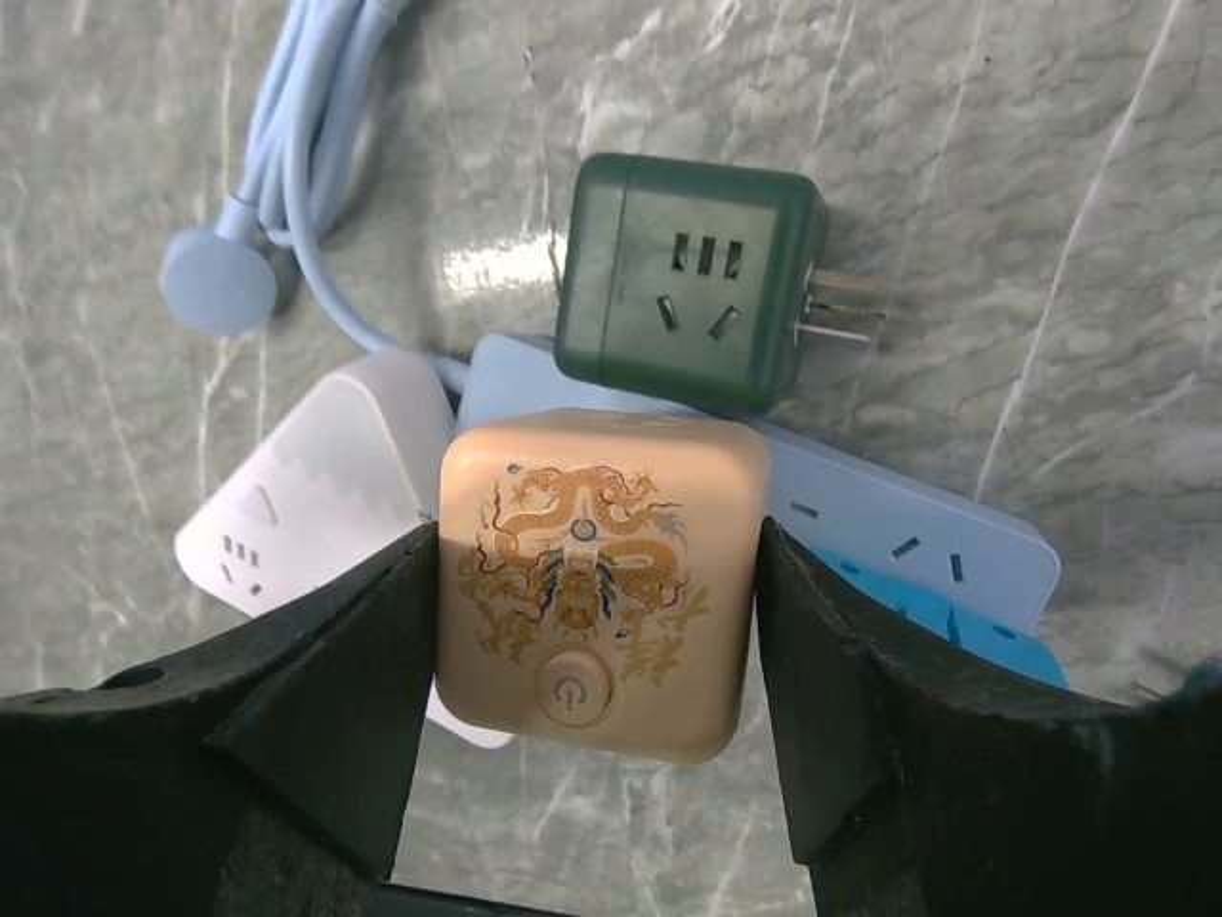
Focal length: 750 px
A vertical partition drawn in the image halfway between the pale blue power strip at [957, 564] and the tan cube plug at [600, 530] splits the picture in two. Which part holds the tan cube plug at [600, 530]: right or left?
a) left
b) right
a
If a spotlight sweeping sideways lit the pale blue power strip at [957, 564] first and then the dark green cube adapter at [694, 256], which way was it moving, left or right?
a) right
b) left
b
If the tan cube plug at [600, 530] and the pale blue power strip at [957, 564] swapped places, would the tan cube plug at [600, 530] end up farther from the camera than it is now?
a) no
b) yes
b
